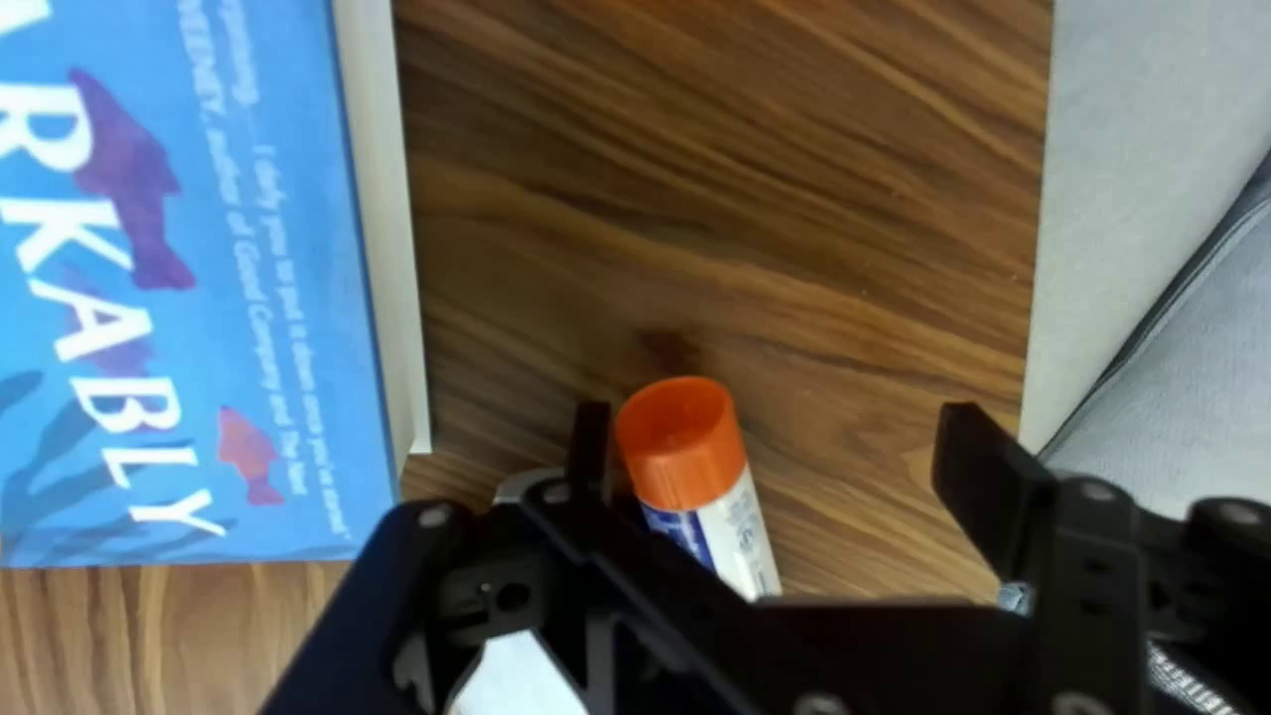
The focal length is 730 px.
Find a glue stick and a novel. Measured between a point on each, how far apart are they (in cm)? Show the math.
Glue stick: at (697, 488), depth ≈ 14.1 cm
Novel: at (198, 299), depth ≈ 10.7 cm
Gap across the image ≈ 8.3 cm
Depth gap = 14.1 - 10.7 = 3.4 cm
Total distance = √(gap across the image² + depth gap²) = √(8.3² + 3.4²) = 9.0 cm
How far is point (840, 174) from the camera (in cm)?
14.1
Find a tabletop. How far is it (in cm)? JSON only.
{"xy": [813, 249], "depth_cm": 14.9}
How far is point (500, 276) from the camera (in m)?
0.14
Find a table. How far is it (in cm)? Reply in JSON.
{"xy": [795, 198], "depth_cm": 14.2}
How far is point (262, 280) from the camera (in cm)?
10.7
